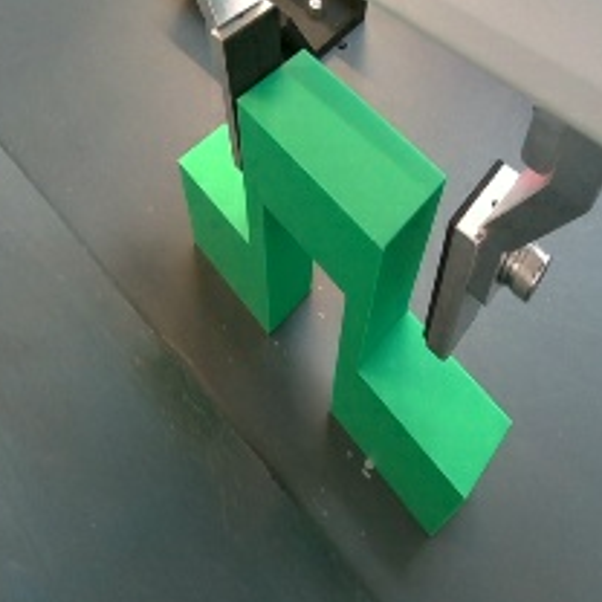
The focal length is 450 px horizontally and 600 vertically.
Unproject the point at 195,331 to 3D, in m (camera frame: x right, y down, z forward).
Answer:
(-0.052, 0.011, 0.226)

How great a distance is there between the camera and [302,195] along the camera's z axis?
0.15 m

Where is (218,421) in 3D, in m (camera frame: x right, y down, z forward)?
(-0.035, 0.039, 0.193)

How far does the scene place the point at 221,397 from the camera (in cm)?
21.1

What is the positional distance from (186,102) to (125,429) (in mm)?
170

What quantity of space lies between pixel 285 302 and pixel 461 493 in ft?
0.35

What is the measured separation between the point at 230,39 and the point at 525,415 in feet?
0.58

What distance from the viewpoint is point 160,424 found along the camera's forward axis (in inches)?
7.55

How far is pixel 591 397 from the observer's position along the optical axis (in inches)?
8.40

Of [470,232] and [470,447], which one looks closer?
[470,232]

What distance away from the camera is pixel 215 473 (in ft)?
0.60

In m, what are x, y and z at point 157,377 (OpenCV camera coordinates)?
(-0.063, 0.025, 0.200)

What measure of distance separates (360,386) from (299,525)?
0.157 ft

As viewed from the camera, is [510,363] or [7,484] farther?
[510,363]

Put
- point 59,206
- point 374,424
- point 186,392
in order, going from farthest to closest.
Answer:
point 59,206, point 186,392, point 374,424

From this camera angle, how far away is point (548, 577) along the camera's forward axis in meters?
0.18

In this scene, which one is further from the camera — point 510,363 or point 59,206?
point 59,206

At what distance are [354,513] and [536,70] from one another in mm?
156

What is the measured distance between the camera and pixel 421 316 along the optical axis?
0.23m

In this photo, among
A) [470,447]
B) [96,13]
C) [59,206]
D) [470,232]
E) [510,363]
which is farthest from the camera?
[96,13]

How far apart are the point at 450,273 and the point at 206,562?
0.12 metres

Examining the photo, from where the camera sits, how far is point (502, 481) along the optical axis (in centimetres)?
19.6

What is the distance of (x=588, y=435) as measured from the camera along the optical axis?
0.20 meters
